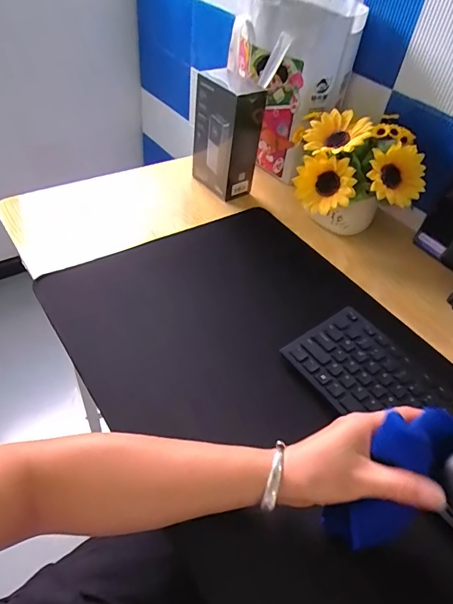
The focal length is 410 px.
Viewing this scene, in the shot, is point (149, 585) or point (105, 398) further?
point (105, 398)

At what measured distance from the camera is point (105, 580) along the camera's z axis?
46.0cm

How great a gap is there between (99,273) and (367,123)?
0.43 metres

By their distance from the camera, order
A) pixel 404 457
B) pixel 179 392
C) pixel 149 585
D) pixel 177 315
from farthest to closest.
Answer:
1. pixel 179 392
2. pixel 177 315
3. pixel 149 585
4. pixel 404 457

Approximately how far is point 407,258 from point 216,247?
325 mm

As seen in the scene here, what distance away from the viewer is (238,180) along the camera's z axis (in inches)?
28.19

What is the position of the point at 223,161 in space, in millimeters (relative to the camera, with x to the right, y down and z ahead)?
(-5, -238, 697)

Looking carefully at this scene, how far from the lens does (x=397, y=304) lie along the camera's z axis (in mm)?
590

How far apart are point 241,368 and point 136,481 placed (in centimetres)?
37.3

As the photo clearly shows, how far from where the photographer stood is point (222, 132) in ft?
2.19

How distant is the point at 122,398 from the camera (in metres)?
0.65

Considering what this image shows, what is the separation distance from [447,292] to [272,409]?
33.6 cm

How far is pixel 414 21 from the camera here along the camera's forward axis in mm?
607

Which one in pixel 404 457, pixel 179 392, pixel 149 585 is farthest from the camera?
pixel 179 392

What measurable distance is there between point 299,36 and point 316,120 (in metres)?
0.12

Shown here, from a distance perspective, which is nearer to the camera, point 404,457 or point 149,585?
point 404,457

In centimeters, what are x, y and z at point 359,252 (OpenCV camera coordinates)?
(22.0, -8.2, 68.3)

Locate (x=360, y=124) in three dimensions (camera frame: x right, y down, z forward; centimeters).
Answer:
(19.2, -25.5, 59.3)

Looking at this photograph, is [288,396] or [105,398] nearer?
[105,398]

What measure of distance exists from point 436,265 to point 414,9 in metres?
0.38

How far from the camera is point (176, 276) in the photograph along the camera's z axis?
1.910 feet

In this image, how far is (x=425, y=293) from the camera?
0.63 m

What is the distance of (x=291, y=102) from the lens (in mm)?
691
